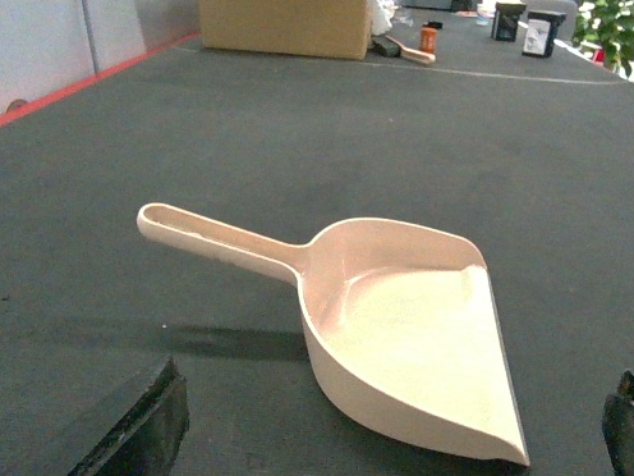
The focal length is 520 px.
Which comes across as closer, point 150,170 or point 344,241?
point 344,241

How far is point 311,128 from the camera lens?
0.90m

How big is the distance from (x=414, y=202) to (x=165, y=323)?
0.35 m

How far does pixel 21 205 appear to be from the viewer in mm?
622

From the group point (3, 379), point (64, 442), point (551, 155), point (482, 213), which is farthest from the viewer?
point (551, 155)

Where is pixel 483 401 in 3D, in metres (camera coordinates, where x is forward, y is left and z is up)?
(0.353, -0.118, -0.116)

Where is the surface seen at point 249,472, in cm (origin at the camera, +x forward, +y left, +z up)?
(31.3, 4.1, -14.3)

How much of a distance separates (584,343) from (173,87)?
962 mm

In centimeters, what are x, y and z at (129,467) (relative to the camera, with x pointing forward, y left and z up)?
(8.2, 2.9, -3.6)

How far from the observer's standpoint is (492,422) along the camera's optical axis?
0.33 meters

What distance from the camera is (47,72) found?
3.397ft

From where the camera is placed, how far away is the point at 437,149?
837 millimetres

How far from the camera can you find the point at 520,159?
0.81m

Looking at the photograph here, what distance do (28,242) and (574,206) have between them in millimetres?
646

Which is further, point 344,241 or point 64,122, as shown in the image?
point 64,122

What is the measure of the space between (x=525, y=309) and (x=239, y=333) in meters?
0.26

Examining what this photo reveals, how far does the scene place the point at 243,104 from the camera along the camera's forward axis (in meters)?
1.02

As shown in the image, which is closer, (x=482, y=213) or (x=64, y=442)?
(x=64, y=442)

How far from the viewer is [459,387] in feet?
1.21

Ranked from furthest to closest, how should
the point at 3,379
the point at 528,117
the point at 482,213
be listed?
the point at 528,117
the point at 482,213
the point at 3,379

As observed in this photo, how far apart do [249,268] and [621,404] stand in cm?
31.4

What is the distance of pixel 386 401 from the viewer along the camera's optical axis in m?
0.30

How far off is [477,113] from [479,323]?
2.338ft
